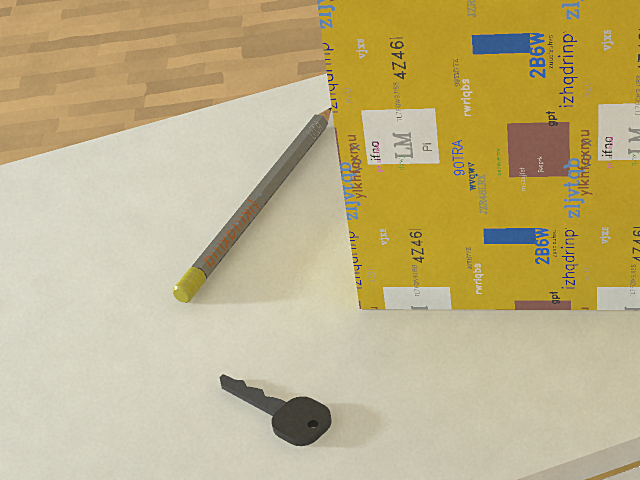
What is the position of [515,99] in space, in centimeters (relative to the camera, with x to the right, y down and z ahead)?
(6.8, -4.9, 45.9)

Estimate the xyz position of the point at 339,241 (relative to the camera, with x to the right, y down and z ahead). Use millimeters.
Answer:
(8, 1, 568)

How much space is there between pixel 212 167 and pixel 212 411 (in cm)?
16.2

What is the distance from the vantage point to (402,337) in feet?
1.69

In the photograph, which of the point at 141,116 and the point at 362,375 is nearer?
the point at 362,375

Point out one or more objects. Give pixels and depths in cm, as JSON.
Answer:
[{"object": "pencil", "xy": [249, 209], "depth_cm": 58.1}]

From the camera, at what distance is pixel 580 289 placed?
0.51m

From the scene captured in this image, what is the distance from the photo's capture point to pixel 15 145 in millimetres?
1498

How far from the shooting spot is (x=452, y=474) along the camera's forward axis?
45.8cm

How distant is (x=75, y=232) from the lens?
597mm

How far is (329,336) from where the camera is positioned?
1.711 ft

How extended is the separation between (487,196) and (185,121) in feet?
0.72

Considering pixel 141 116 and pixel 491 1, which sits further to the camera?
pixel 141 116

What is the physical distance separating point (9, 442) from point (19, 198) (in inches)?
6.36

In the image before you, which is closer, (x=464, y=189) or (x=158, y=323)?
(x=464, y=189)

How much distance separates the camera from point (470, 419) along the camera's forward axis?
47.7cm

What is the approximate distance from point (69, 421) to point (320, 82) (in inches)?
9.72

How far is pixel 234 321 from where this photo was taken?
0.54 m
